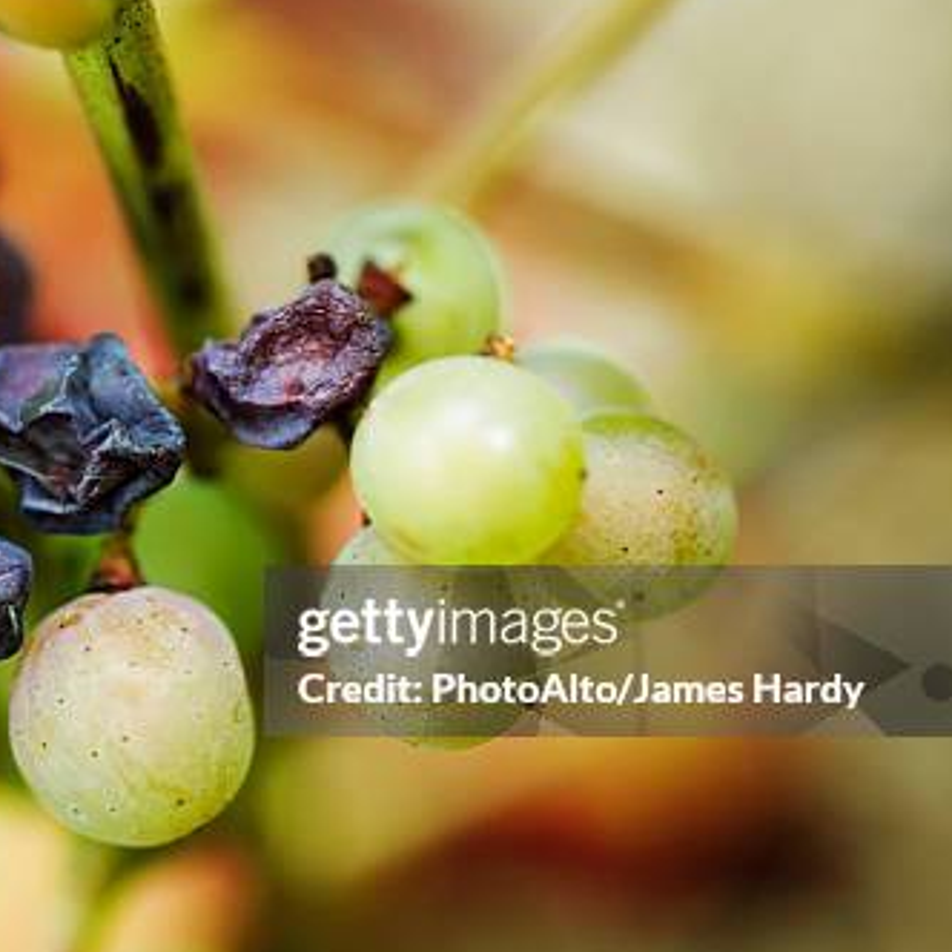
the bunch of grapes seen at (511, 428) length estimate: 0.029 m
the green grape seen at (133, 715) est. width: 0.014 m
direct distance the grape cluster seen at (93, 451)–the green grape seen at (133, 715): 0.015 m
